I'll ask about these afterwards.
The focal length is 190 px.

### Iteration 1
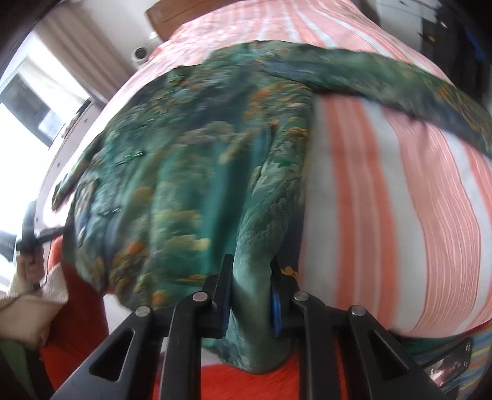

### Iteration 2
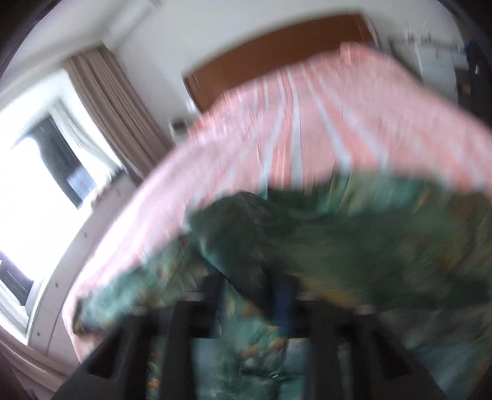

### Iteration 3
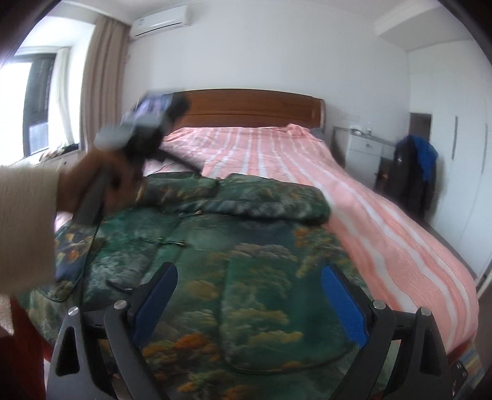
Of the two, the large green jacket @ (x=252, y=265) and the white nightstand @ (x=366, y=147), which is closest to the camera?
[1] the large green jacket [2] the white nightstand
[1]
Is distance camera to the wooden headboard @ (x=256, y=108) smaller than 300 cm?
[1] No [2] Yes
[2]
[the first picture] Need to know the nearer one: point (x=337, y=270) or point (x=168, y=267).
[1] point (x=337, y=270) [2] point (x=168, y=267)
[1]
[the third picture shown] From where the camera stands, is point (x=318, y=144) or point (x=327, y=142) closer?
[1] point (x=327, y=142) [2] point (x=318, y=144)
[2]
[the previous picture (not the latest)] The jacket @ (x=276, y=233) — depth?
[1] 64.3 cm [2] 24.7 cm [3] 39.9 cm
[2]
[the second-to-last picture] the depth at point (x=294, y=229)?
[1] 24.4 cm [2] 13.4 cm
[1]
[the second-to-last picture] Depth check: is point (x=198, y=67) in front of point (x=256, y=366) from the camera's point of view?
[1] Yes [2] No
[2]
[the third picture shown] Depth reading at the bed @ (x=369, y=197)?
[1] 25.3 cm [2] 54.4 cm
[2]
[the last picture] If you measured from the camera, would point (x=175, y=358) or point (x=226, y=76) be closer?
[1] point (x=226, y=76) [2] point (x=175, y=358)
[2]
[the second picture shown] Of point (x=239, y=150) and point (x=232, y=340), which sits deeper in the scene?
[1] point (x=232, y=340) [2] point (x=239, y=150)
[2]
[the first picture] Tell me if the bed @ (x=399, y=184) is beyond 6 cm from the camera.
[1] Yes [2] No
[1]
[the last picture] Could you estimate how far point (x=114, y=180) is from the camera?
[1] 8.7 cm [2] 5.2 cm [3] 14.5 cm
[3]
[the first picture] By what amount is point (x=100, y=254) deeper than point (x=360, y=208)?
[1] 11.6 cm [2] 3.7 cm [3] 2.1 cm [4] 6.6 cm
[4]
